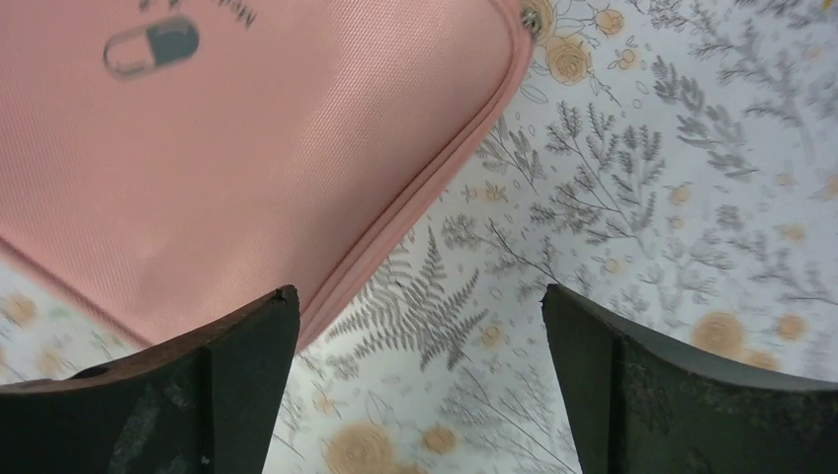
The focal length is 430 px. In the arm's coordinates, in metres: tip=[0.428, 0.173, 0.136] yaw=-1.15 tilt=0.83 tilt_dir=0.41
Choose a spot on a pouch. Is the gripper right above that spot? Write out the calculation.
Pouch: at (239, 135)
Going straight down, the gripper lands at: (419, 260)
Gap right in the picture ≈ -0.075 m
Gap up in the picture ≈ 0.061 m
Picture right, in the arm's axes = (cos(yaw), sin(yaw)) = (cos(-1.15), sin(-1.15)) = (0.408, -0.913)
Picture up, in the arm's axes = (-sin(yaw), cos(yaw)) = (0.913, 0.408)
Move = gap right * picture right + gap up * picture up = -0.075 * (0.408, -0.913) + 0.061 * (0.913, 0.408) = (0.025, 0.093) m
Goal = tip + move = (0.428, 0.173) + (0.025, 0.093) = (0.453, 0.266) m
Distance to move = sqrt(0.025^2 + 0.093^2) = 0.096 m
Lined up (within 0.02 m)? 0.096 >= 0.02, so no
